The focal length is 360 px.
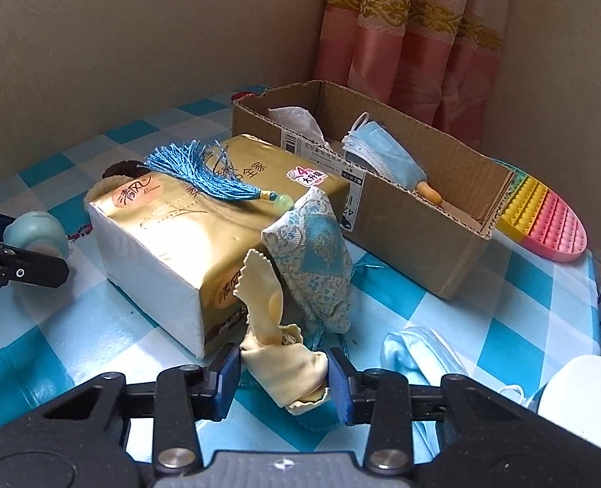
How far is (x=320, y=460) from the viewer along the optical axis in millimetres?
55

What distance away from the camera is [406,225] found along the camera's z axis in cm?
23.5

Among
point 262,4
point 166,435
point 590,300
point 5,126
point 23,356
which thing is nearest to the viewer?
point 166,435

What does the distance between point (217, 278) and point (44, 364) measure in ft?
0.389

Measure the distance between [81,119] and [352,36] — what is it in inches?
18.28

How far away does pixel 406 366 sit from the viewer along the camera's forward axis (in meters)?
0.173

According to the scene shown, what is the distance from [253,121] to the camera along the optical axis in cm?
28.0

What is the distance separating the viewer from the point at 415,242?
0.780 feet

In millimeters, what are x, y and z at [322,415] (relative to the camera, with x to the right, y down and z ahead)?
(12, 87, 168)

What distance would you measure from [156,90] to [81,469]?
457 mm

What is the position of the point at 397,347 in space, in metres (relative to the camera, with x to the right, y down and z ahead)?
(0.050, 0.052, 0.175)

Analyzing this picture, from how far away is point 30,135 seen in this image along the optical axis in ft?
0.950

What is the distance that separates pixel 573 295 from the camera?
28.7cm

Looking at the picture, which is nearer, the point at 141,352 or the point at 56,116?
the point at 141,352

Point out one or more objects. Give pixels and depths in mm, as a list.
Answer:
- blue mask (422,357): 166 mm
- crumpled pale yellow cloth (286,367): 132 mm
- gold tissue pack (199,229): 169 mm
- cardboard box (412,229): 234 mm
- rainbow pop mat (542,220): 362 mm
- blue patterned pouch (320,258): 178 mm

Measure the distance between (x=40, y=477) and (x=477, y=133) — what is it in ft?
3.721

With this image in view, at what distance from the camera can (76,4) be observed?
25.2 cm

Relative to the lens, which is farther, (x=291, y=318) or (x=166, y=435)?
(x=291, y=318)
